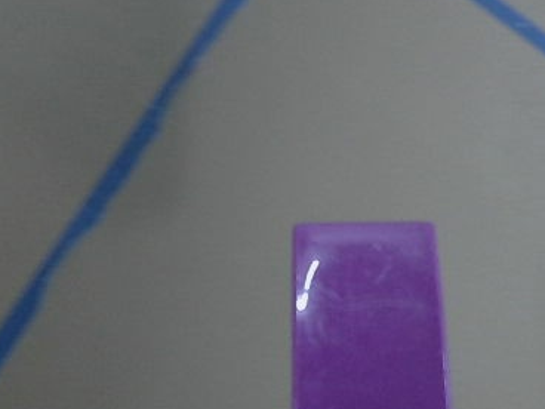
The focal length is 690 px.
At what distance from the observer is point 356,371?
0.120 meters

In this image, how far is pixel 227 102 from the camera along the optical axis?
317 mm

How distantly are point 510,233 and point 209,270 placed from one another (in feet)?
0.498

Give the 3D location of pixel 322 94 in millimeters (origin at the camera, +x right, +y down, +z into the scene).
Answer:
(24, -52, 325)

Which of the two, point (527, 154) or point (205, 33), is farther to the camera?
point (527, 154)

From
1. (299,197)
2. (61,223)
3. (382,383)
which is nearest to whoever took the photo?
(382,383)

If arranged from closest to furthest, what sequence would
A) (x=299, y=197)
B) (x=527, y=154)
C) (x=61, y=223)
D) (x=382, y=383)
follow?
1. (x=382, y=383)
2. (x=61, y=223)
3. (x=299, y=197)
4. (x=527, y=154)

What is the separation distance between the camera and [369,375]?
119 millimetres

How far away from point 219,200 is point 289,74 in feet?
0.222

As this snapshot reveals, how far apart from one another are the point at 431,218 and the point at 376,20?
101 mm

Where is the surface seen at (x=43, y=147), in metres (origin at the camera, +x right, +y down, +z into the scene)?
(-0.097, -0.024, 0.301)

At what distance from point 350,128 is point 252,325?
0.338 ft

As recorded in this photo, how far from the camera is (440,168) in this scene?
13.21 inches

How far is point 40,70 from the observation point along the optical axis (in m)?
0.302

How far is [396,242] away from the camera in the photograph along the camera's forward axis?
0.128 meters

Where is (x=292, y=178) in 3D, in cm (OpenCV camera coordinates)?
(0.9, -1.2, 32.1)

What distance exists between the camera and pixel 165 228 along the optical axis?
12.18 inches

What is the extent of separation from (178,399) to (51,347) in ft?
0.192

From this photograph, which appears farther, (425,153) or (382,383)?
(425,153)

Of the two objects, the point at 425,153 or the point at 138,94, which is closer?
the point at 138,94

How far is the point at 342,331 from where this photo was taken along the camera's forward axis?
12.2 cm

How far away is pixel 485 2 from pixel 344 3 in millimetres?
75

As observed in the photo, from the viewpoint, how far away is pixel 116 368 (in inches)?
11.95
